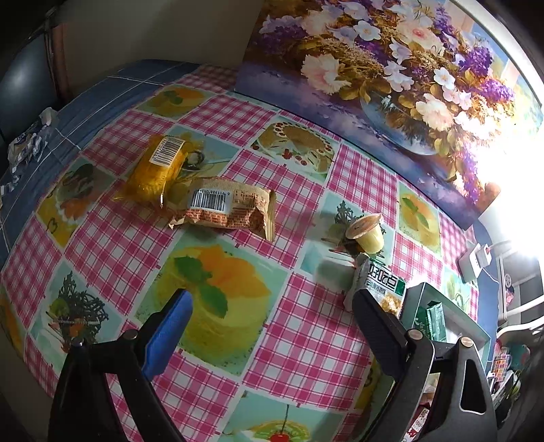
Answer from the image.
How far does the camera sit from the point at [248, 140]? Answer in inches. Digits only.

10.7

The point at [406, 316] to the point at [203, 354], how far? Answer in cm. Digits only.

22.5

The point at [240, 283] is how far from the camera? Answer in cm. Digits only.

19.0

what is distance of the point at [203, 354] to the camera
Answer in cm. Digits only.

15.4

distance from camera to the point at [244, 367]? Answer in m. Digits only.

0.157

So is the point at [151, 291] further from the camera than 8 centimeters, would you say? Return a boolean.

true

